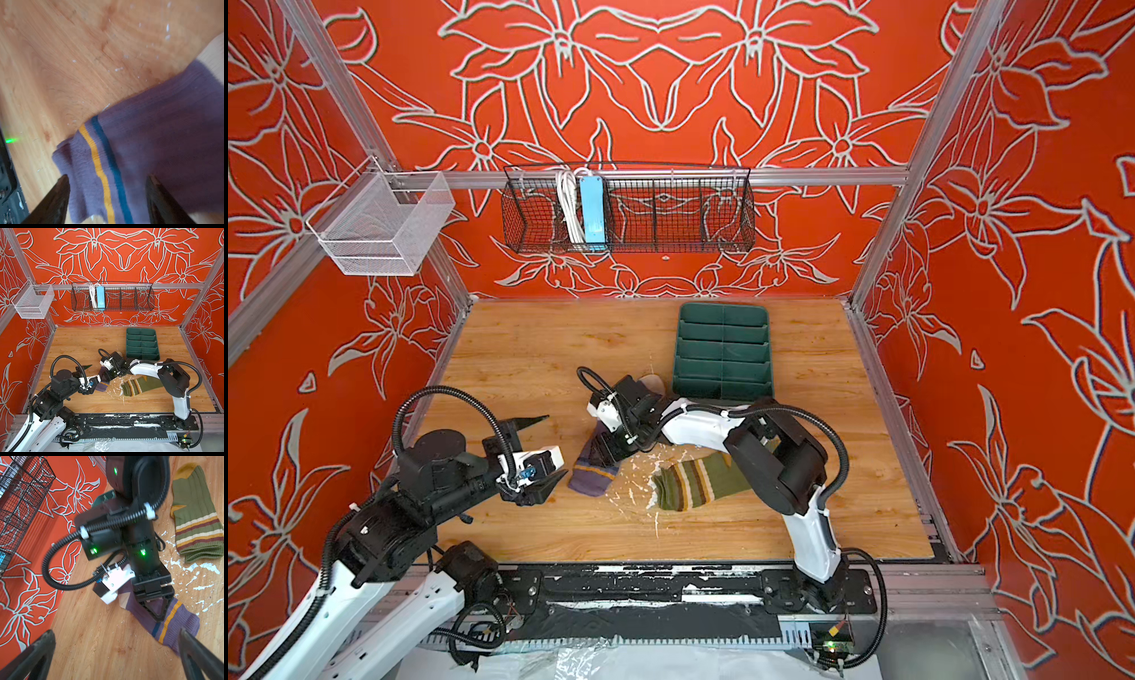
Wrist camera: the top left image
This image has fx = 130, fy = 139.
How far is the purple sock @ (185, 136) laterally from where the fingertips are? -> right 6 cm
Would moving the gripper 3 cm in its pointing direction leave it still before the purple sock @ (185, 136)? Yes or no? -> no
